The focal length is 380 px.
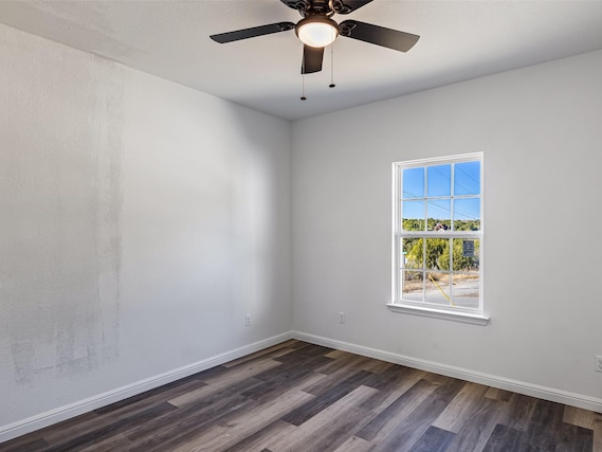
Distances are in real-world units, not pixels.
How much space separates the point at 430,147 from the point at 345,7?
6.78 ft

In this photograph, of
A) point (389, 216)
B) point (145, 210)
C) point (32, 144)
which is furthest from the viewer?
point (389, 216)

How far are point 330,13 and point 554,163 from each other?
7.28 ft

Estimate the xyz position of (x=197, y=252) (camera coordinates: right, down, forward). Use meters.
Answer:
(-1.00, 0.25, 3.69)

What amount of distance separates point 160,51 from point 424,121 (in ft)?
7.91

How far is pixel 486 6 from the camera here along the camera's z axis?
2249 millimetres

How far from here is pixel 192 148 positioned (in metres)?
3.66

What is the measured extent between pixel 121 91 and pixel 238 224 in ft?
5.48

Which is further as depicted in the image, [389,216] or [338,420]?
[389,216]

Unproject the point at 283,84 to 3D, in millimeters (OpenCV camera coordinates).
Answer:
(-164, -1305, 3521)

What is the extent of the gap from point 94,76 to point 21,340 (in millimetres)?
1964

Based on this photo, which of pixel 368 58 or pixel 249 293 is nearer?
pixel 368 58

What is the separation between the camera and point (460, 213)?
3.57m

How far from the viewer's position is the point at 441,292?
3.67 meters

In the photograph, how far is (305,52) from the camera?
7.25 ft

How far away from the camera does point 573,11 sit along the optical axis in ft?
7.48

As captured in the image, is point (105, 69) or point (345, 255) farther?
point (345, 255)

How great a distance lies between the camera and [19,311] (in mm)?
2574

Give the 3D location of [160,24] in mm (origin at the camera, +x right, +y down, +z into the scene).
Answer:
(-909, -1300, 2487)

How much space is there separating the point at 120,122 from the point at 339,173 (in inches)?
89.2

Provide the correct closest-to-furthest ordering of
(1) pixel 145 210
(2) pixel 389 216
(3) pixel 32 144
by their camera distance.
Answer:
(3) pixel 32 144, (1) pixel 145 210, (2) pixel 389 216

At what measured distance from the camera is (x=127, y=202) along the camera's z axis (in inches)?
125

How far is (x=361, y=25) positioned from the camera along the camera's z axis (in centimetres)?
195
